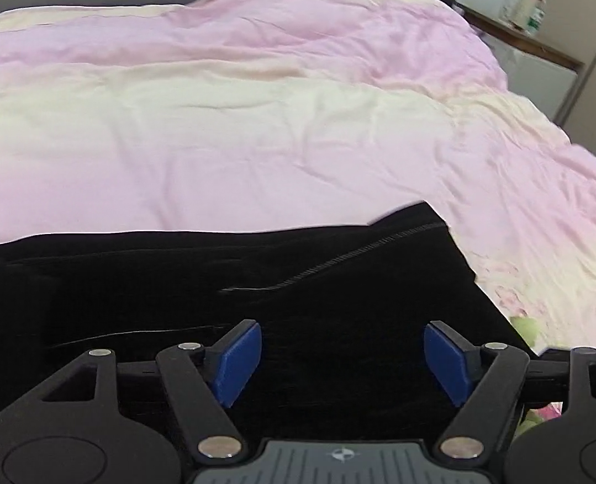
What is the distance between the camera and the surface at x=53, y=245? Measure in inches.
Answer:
11.3 inches
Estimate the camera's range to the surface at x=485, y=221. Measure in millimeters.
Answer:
459 millimeters
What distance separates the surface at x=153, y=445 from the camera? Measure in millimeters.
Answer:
62 millimeters
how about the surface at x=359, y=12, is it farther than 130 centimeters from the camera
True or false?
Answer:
false
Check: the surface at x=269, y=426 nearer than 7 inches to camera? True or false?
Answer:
false
